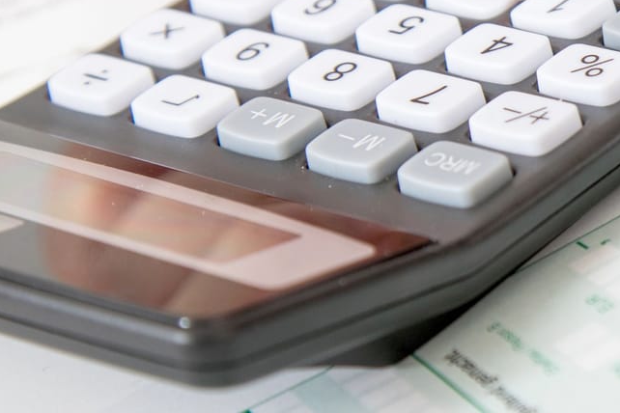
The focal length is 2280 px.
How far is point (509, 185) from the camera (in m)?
0.274
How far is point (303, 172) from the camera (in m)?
0.286
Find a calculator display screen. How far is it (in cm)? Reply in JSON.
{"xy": [130, 223], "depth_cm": 27.7}
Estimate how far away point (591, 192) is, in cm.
28.0
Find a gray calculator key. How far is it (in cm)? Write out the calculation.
Location: (453, 175)
Opposite edges: (396, 178), (509, 173)
Apparent size = sqrt((509 - 396)**2 + (178 - 173)**2) = 113 px
Actual size ~ 1.4 cm
Depth = focal length * actual size / apparent size = 2280 * 1.4 / 113 = 28.2 cm
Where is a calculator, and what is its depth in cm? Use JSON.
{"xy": [295, 145], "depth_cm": 29.1}
